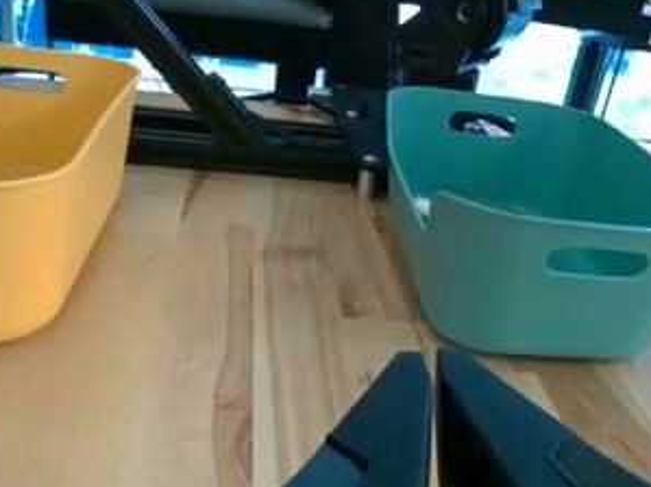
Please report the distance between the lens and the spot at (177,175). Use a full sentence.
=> By my estimate, the spot at (177,175) is 49.0 centimetres from the camera.
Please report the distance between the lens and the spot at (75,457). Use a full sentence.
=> By my estimate, the spot at (75,457) is 24.8 centimetres from the camera.
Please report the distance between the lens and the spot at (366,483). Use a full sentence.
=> By my estimate, the spot at (366,483) is 6.4 centimetres from the camera.
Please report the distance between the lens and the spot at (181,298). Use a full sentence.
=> By my estimate, the spot at (181,298) is 34.8 centimetres from the camera.
